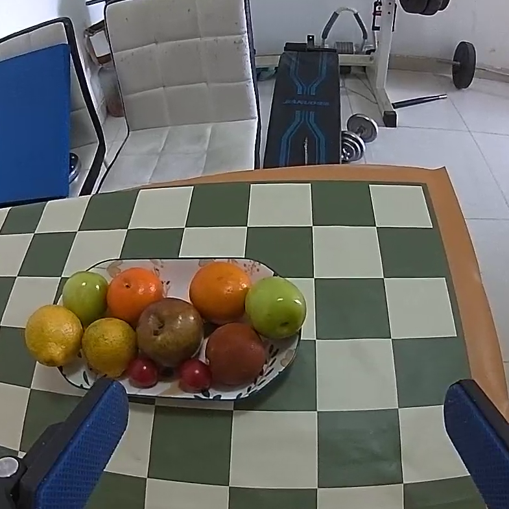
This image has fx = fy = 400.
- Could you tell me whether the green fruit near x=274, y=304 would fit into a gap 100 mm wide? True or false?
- true
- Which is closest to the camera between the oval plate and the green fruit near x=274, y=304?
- Should be the green fruit.
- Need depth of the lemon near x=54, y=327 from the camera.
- That's 333 mm.
